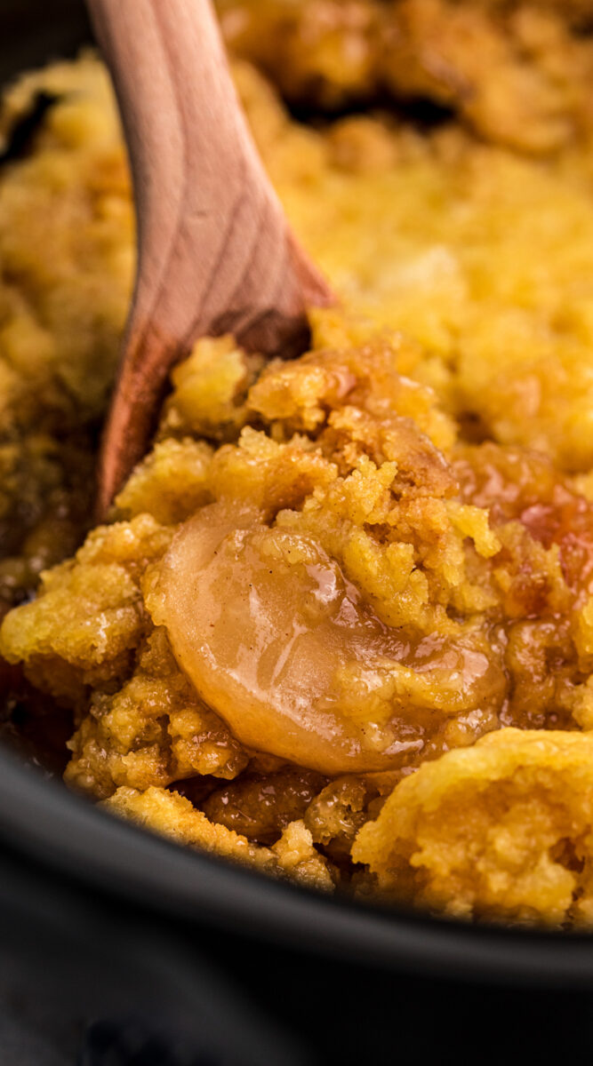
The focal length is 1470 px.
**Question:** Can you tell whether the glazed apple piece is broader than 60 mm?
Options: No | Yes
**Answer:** No

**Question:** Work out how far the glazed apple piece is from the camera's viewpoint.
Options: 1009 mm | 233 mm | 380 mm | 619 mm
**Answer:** 233 mm

